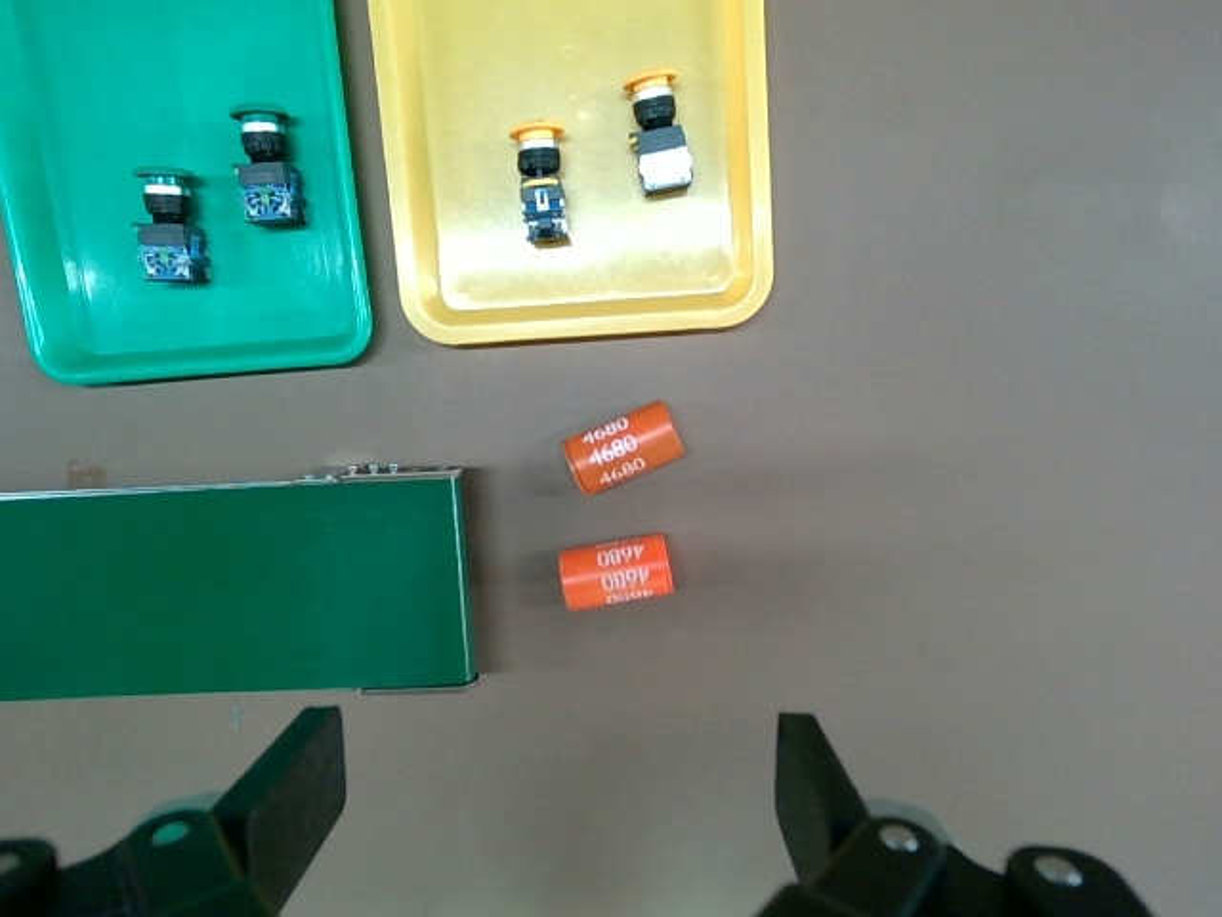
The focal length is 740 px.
[INFO] the orange cylinder at pixel (x=634, y=444) width, estimated: 4.6 cm
[INFO] the orange cylinder at pixel (x=634, y=444) distance to camera: 54.9 cm
